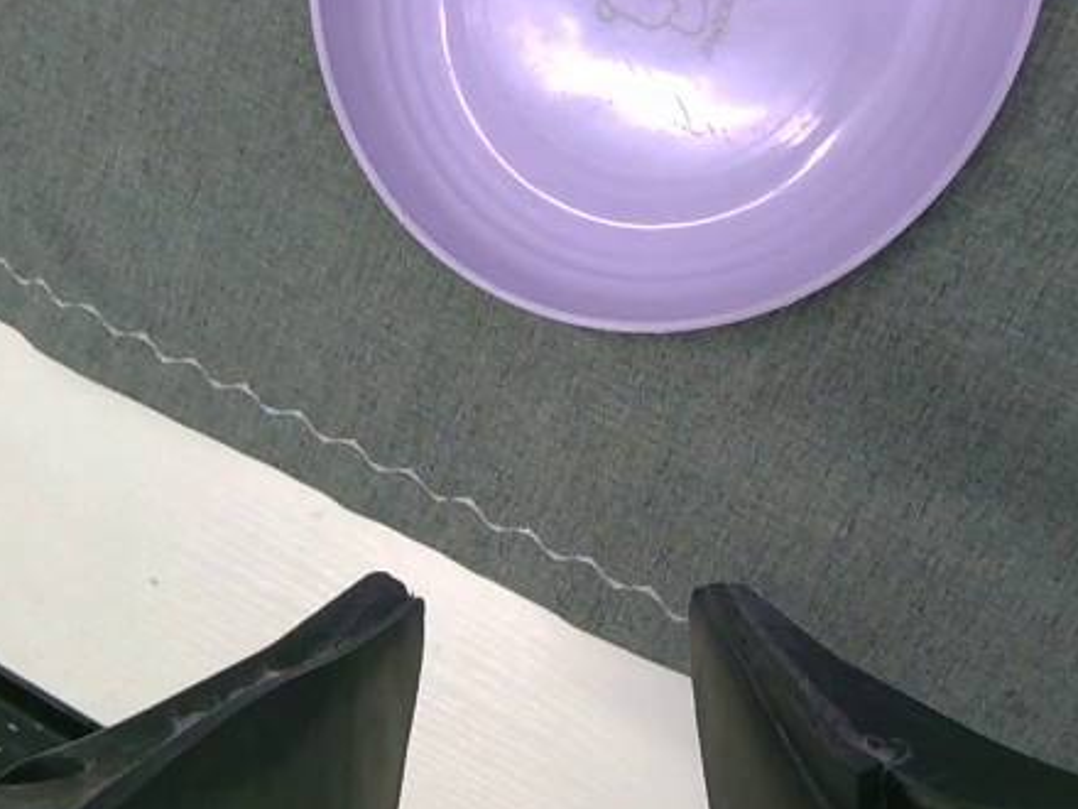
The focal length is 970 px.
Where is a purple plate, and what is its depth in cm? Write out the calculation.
Position in the image: (652, 113)
Opposite edges: (336, 112), (995, 112)
Size in the image = 995 − 336 = 659 px
Real size ≈ 18.3 cm
Depth = focal length × real size / size in the image = 970 × 18.3 / 659 = 26.9 cm
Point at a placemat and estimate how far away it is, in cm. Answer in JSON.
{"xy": [1032, 464], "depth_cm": 27.8}
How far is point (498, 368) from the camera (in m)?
0.314
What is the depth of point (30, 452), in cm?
36.6
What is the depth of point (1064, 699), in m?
0.287
